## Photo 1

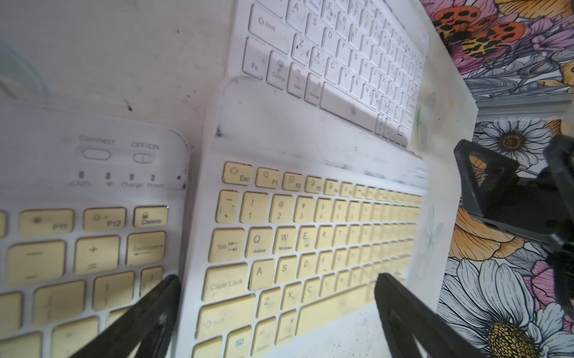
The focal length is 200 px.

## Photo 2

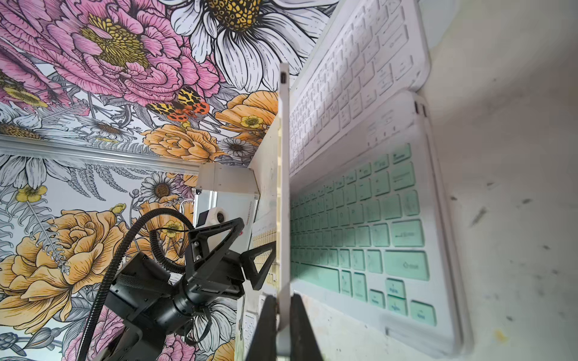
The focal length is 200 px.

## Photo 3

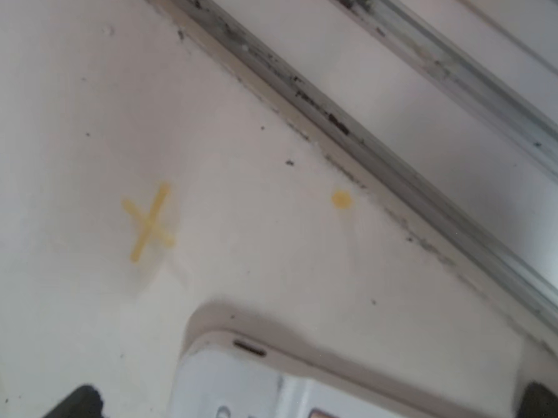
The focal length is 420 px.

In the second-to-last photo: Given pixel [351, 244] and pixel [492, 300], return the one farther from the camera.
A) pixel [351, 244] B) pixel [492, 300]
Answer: A)
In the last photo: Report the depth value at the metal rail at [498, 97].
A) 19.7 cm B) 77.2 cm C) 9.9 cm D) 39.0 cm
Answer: C)
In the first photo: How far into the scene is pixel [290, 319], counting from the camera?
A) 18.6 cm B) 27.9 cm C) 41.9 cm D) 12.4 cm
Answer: D)
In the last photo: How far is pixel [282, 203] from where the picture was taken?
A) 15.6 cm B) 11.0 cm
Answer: B)
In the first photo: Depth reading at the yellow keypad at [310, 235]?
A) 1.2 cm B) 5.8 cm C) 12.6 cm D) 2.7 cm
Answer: C)
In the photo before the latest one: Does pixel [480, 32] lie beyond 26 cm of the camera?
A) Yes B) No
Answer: B)
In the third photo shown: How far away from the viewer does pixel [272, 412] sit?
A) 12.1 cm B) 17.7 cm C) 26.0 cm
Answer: A)
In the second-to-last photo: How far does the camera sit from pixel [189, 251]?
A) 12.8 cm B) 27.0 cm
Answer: B)
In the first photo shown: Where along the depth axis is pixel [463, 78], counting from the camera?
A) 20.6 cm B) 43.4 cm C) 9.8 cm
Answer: B)
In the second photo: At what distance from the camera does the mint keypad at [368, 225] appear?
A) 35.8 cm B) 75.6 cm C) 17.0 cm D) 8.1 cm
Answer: C)
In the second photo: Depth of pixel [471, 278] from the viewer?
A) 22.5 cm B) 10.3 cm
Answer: B)
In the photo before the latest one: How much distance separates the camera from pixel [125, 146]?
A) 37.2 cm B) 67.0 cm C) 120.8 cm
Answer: B)
